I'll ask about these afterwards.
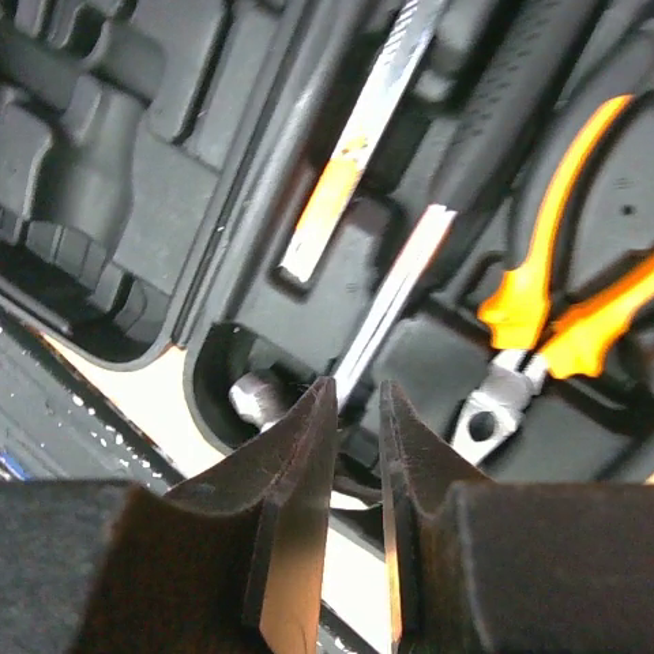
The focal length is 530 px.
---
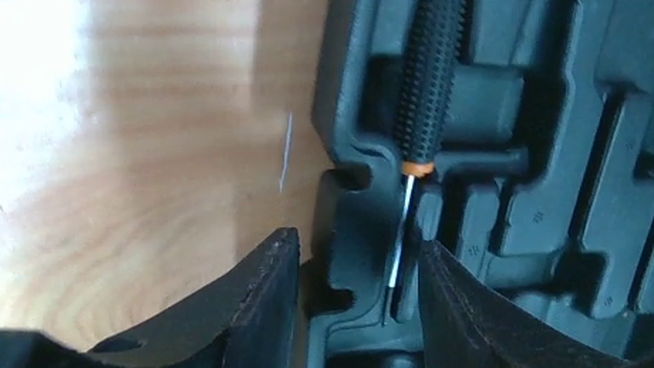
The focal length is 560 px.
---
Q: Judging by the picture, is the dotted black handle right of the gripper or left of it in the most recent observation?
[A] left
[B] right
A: B
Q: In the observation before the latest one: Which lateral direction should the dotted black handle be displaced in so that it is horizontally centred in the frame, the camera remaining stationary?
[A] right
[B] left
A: B
